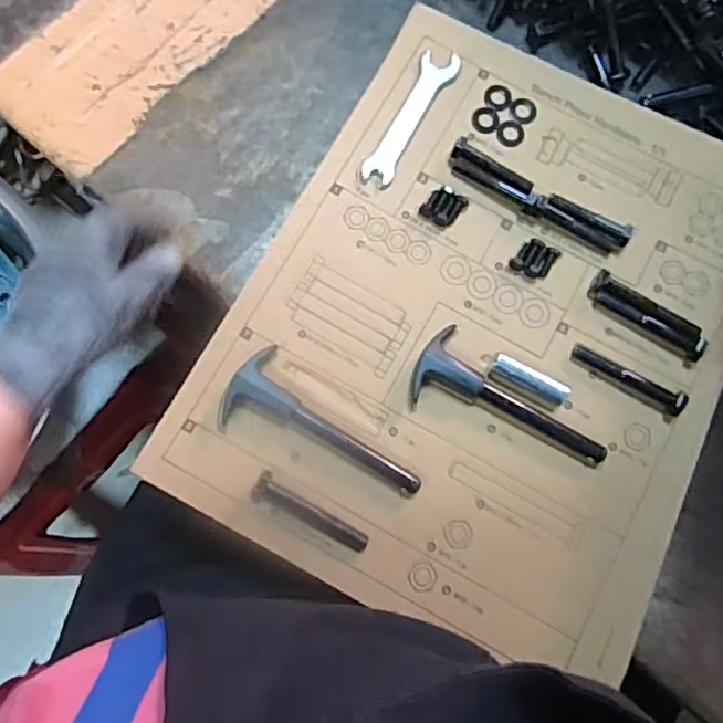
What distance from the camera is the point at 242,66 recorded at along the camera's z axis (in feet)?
1.564

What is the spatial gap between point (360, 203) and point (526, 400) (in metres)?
0.171

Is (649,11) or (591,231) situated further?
(649,11)

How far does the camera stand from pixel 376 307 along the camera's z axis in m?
0.421

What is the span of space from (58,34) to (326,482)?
0.385 meters

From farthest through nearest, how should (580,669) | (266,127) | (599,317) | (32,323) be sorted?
1. (266,127)
2. (599,317)
3. (580,669)
4. (32,323)

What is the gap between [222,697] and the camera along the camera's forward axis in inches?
8.47

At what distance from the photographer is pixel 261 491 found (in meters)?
0.385

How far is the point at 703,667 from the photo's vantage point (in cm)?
41.8

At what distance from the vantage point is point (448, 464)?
0.402 m

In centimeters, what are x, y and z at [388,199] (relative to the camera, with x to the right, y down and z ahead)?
(1.8, -11.1, 43.6)

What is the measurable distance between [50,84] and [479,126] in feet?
1.026

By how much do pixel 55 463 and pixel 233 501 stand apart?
0.329m

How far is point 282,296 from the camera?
16.39 inches

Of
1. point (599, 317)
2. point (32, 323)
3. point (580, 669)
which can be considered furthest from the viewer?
point (599, 317)

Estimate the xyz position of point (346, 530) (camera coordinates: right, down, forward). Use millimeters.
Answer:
(-9, 103, 389)

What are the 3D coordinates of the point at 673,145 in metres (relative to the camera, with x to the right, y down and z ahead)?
(0.223, -0.154, 0.455)

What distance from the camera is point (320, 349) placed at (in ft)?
1.356

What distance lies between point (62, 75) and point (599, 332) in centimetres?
42.4

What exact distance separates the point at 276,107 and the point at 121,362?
0.989ft

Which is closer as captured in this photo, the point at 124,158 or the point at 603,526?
the point at 603,526

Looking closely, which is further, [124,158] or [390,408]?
[124,158]

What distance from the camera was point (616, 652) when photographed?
38.3cm
